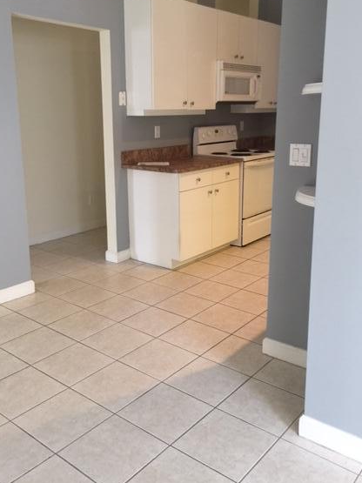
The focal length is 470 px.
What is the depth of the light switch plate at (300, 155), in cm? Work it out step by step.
Edges: (300, 143), (300, 167)
Actual size ≈ 12.2 cm
Size in pixels = 167 - 143 = 24 px
Distance = focal length * actual size / size in pixels = 470 * 12.2 / 24 = 238.9 cm
